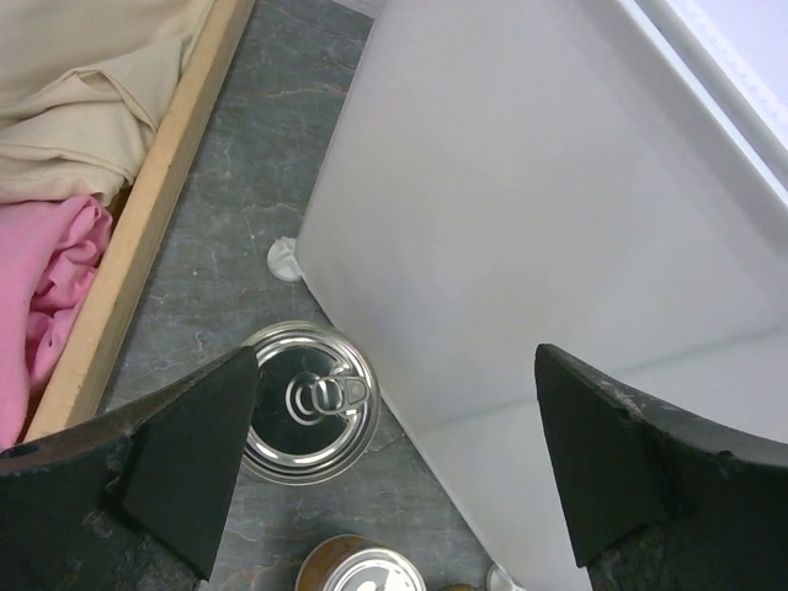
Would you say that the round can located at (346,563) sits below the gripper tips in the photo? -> yes
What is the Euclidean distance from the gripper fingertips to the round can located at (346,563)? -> 6.9 in
